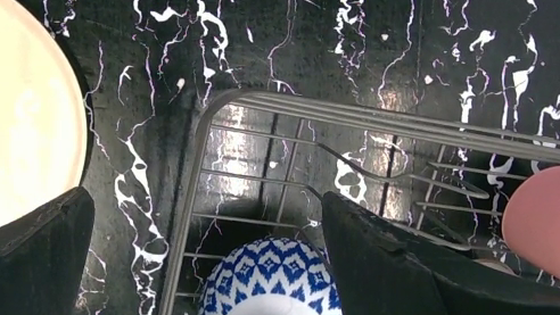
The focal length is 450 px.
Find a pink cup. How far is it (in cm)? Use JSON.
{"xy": [541, 213], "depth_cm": 30.5}
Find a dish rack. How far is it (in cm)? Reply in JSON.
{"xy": [437, 177], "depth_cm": 35.0}
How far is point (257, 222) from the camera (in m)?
0.334
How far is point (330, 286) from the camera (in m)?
0.256
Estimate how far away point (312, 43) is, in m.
0.320
